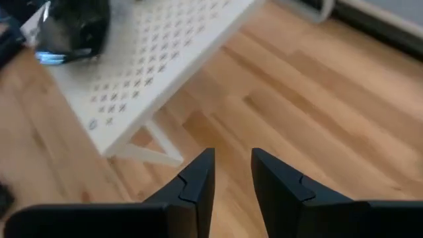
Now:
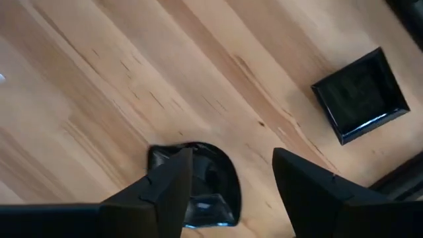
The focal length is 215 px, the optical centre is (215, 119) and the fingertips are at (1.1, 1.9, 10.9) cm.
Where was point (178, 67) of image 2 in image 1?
[315, 147]
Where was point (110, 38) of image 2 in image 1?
[263, 131]
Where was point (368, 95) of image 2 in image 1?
out of view
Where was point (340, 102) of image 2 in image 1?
out of view
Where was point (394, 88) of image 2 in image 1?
out of view
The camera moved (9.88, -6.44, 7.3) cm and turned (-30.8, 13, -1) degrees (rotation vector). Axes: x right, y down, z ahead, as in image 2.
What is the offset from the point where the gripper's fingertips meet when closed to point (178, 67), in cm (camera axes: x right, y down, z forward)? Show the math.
In image 1: (315, 147)
Lens distortion: small
With the camera's turn undone = (315, 147) rotated by (30.8, -13, 1) degrees = (265, 29)
Shift in x = 265 − 178 = 87 px
Pixels from centre = 265 − 215 = 50 px
Depth = (focal length × move right − pixels from centre × move ahead) / shift = (215 × 9.88 − 50 × 7.3) / 87 = (2124.2 − 365) / 87 = 1759.2 / 87 = 20.2 cm
Right of the camera = (x − centre x) × depth / focal length = (178 − 215) × 20.2 / 215 = -3.5 cm
Down from the camera = (y − centre y) × depth / focal length = (67 − 119) × 20.2 / 215 = -4.9 cm
From the fingertips = (right, down, depth) − fingertips = (-3.5, -4.9, 20.2) − (1.1, 1.9, 10.9) = (-4.6, -6.8, 9.3) cm
Between the fingers? no
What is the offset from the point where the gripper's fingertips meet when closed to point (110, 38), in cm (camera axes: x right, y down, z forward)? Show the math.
In image 1: (263, 131)
Lens distortion: small
With the camera's turn undone = (263, 131) rotated by (30.8, -13, 1) degrees = (216, 8)
Shift in x = 216 − 110 = 106 px
Pixels from centre = 216 − 215 = 1 px
Depth = (focal length × move right − pixels from centre × move ahead) / shift = (215 × 9.88 − 1 × 7.3) / 106 = (2124.2 − 7.3) / 106 = 2116.9 / 106 = 20.0 cm
Right of the camera = (x − centre x) × depth / focal length = (110 − 215) × 20.0 / 215 = -9.8 cm
Down from the camera = (y − centre y) × depth / focal length = (38 − 119) × 20.0 / 215 = -7.5 cm
From the fingertips = (right, down, depth) − fingertips = (-9.8, -7.5, 20.0) − (1.1, 1.9, 10.9) = (-10.9, -9.4, 9.1) cm
Between the fingers? no
